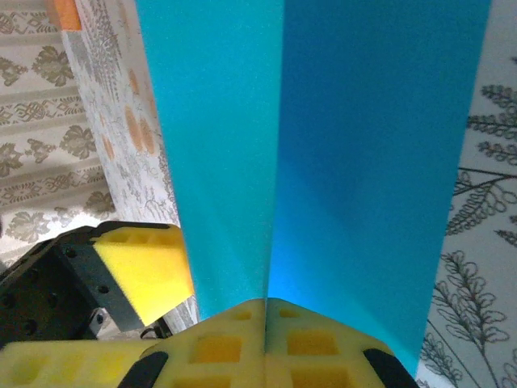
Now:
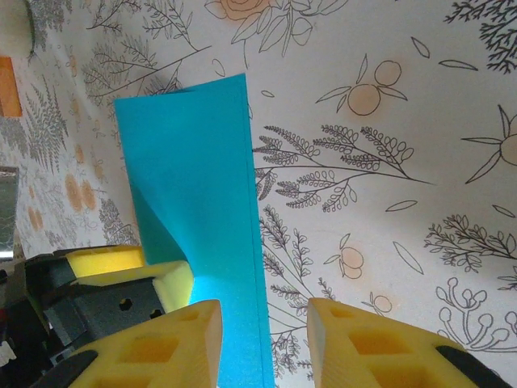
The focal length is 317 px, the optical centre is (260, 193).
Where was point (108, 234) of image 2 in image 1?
[169, 188]
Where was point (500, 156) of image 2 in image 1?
out of view
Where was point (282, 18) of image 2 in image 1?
out of view
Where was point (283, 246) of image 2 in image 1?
[476, 340]
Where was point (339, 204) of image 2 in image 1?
out of view
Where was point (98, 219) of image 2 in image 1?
[158, 167]
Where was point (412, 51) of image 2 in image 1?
out of view
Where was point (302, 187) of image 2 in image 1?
out of view
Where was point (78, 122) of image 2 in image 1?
[129, 37]
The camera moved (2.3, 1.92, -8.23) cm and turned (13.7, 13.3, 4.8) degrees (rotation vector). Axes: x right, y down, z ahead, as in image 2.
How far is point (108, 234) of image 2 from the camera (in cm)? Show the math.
In image 1: (169, 188)
Lens distortion: small
Without the rotation = (169, 188) rotated by (-13.7, -13.3, -4.8) degrees = (81, 281)
Parallax in y = 281 - 234 = 47 px
Pixels from centre = 281 - 193 = 88 px
Depth = (focal length * move down - pixels from centre * move ahead) / parallax = (317 * 1.92 - 88 * (-8.23)) / 47 = (608.64 - (-724.24)) / 47 = 1332.88 / 47 = 28.4 cm
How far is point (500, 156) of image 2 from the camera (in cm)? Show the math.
In image 1: out of view, so can't triangulate
Depth by eye ~ 8.7 cm
